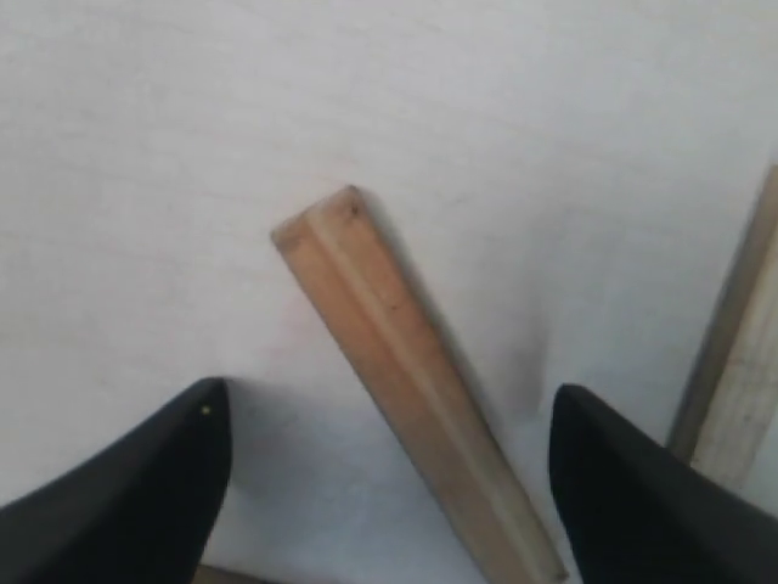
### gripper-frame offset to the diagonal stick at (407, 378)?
0.3 cm to the right, 0.7 cm up, 0.6 cm forward

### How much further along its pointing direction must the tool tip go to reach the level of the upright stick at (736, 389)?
~2.6 cm

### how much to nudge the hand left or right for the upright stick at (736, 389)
8.3 cm to the right

